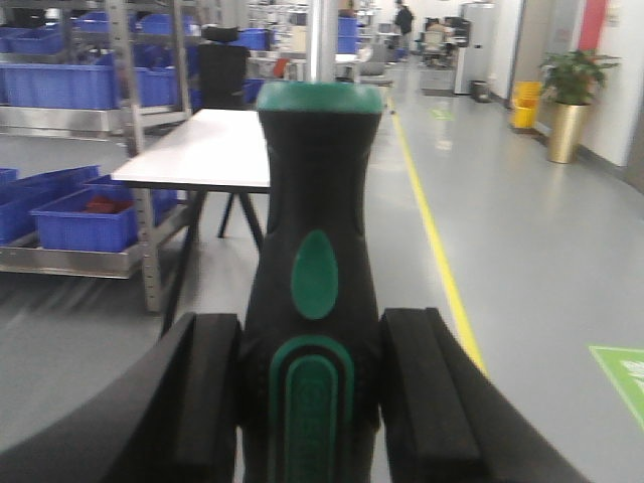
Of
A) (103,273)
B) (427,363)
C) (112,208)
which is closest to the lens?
(427,363)

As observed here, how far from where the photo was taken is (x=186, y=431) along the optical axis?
0.080 metres

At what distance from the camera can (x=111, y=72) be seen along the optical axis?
1.648m

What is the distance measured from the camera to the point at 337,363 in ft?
0.315

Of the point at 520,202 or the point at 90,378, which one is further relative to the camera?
the point at 520,202

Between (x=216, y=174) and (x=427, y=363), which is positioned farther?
(x=216, y=174)

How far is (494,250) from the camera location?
8.692ft

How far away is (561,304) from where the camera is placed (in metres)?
2.189

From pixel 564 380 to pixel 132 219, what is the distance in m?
1.648

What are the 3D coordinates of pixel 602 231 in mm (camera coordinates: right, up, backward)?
(1676, -63, -2906)

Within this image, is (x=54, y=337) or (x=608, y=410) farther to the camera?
(x=54, y=337)

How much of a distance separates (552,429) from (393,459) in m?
1.713

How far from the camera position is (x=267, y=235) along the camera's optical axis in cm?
10.8

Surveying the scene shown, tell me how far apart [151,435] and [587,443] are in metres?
1.754

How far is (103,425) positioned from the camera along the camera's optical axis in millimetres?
69

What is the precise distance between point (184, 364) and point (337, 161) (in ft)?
0.161

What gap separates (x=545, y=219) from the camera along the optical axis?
3058 mm

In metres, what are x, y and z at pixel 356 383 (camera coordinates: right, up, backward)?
(0.009, -0.032, -0.098)

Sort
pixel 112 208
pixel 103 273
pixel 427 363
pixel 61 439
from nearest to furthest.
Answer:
pixel 61 439
pixel 427 363
pixel 103 273
pixel 112 208

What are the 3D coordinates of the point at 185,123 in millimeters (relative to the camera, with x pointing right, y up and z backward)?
(-564, 435, -2210)

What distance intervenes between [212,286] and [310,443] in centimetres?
220.4

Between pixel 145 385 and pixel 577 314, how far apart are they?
2.363 m

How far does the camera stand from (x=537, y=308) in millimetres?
2147
